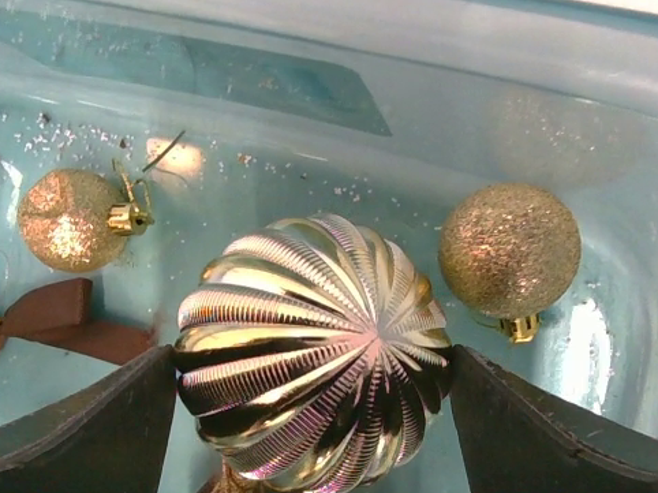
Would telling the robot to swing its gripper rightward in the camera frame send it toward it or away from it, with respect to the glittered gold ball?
toward it
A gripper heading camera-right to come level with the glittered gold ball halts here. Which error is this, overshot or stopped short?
stopped short
